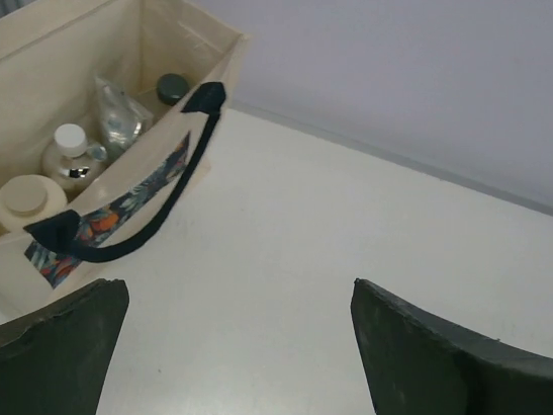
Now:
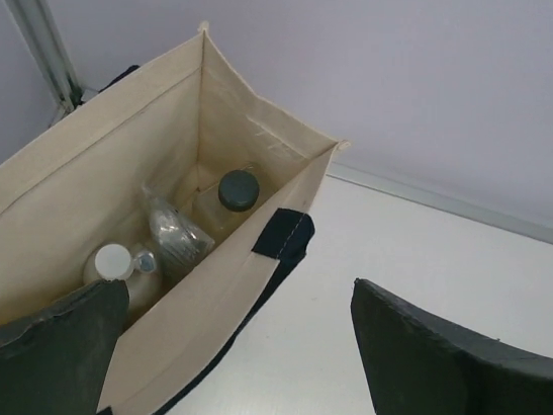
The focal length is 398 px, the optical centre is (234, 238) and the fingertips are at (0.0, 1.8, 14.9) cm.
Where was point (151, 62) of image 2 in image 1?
out of view
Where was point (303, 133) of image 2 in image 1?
[218, 29]
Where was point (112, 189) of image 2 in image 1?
[70, 78]
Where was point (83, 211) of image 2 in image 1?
[46, 91]
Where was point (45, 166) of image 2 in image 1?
[17, 39]
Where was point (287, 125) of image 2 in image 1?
[206, 24]
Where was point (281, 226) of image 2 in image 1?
[202, 92]
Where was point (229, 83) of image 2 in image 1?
out of view
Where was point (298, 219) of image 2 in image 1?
[213, 85]
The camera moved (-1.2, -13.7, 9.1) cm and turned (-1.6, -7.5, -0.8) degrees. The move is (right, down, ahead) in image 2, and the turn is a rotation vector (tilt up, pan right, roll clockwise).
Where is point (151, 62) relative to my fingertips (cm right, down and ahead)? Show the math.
In image 1: out of view, so can't triangulate
Estimated depth ≈ 28.3 cm
Right of the camera ≈ -5.9 cm
Down from the camera ≈ -12.7 cm
From the fingertips = (right, down, depth) - fingertips = (-5.9, -12.7, 28.3) - (0.0, 1.8, 14.9) = (-5.9, -14.5, 13.4) cm
Between the fingers? no
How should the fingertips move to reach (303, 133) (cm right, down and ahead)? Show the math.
In image 1: (218, 29)
Lens distortion: small
Corrected for the turn = (218, 29) rotated by (1.6, 7.5, 0.8) degrees = (273, 14)
Shift in y = 14 - 133 = -119 px
Pixels from centre = 14 - 238 = -224 px
Depth = (focal length × move down - pixels from centre × move ahead) / shift = (398 × (-13.7) - (-224) × 9.1) / (-119) = (-5452.6 - (-2038.4)) / (-119) = -3414.2 / (-119) = 28.7 cm
Right of the camera ≈ 5.1 cm
Down from the camera ≈ -7.7 cm
From the fingertips = (right, down, depth) - fingertips = (5.1, -7.7, 28.7) - (0.0, 1.8, 14.9) = (5.1, -9.5, 13.8) cm
Between the fingers? no
